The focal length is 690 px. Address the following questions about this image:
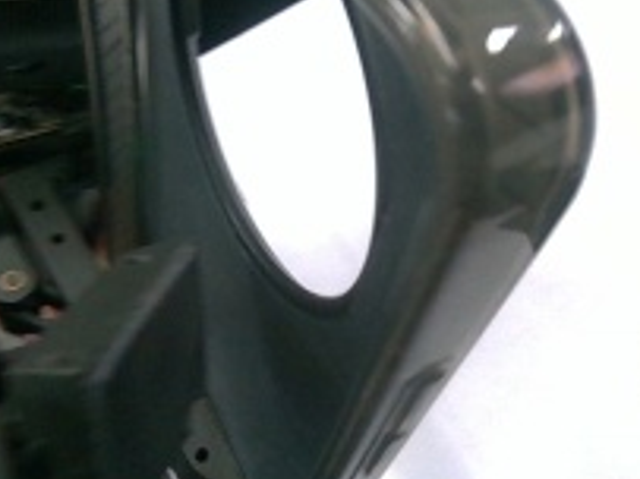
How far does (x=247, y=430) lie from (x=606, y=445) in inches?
4.80

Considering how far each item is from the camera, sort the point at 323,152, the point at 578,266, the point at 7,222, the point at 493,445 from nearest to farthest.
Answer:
the point at 7,222 → the point at 493,445 → the point at 578,266 → the point at 323,152

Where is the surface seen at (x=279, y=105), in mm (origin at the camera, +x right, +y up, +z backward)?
(-23, 78, -406)

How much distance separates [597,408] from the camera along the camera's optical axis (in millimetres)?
221

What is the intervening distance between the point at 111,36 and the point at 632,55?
0.845ft

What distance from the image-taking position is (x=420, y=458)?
23.4 cm

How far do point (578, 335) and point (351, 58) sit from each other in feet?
0.77

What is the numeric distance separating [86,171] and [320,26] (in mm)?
292

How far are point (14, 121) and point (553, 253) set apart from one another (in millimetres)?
194

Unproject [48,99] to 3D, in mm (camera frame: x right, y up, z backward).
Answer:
(-69, 36, -182)

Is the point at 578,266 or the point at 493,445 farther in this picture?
the point at 578,266

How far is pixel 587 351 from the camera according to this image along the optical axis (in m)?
0.23

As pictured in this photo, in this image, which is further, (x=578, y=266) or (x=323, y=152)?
(x=323, y=152)

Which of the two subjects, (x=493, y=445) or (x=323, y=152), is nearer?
(x=493, y=445)

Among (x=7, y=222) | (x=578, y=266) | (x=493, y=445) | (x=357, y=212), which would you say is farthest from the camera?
(x=357, y=212)

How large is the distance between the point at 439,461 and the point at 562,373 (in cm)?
5.3

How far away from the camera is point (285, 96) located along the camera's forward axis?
41.0 centimetres

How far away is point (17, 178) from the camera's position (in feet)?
0.56

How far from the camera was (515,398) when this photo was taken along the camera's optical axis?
0.23 meters

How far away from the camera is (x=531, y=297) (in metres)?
0.26

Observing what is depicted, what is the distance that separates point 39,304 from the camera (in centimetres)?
16.2

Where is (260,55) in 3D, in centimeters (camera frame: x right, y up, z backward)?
(-3.8, 12.0, -45.1)

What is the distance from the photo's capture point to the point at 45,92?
7.13 inches
